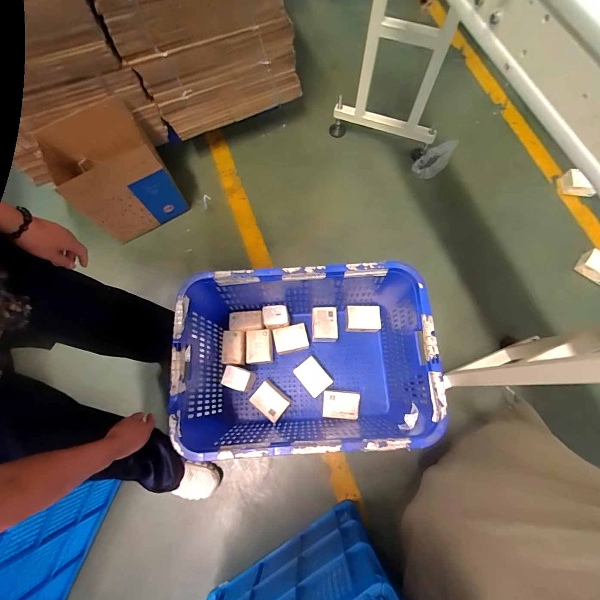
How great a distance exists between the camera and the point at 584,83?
1.396 feet

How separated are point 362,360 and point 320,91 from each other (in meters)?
1.22

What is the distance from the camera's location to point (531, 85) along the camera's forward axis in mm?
477

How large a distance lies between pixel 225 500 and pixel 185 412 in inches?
17.24

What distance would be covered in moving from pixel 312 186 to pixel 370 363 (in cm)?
89.7

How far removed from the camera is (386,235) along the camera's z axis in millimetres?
1414

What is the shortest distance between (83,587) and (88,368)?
0.71 metres

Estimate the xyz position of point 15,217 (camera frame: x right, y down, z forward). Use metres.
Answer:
(-0.433, -0.125, 0.484)

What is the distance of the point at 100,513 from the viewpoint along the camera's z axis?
1065mm

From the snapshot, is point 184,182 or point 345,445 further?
point 184,182

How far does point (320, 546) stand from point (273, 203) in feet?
4.45

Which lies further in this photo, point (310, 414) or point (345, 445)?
point (310, 414)

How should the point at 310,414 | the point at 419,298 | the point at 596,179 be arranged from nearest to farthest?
1. the point at 596,179
2. the point at 419,298
3. the point at 310,414

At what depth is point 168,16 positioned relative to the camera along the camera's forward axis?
0.96 metres

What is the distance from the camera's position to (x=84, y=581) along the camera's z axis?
1057mm

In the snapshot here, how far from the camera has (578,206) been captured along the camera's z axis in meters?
1.34

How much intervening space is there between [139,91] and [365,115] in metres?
0.88

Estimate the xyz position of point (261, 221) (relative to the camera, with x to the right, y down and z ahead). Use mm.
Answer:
(-186, -374, 1521)

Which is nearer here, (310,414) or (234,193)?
(310,414)

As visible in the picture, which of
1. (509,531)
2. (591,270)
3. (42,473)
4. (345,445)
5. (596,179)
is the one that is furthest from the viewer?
(591,270)

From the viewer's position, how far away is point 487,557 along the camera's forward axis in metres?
0.61

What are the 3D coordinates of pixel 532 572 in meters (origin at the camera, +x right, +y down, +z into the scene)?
(0.382, 0.448, 0.522)

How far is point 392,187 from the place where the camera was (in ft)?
4.71
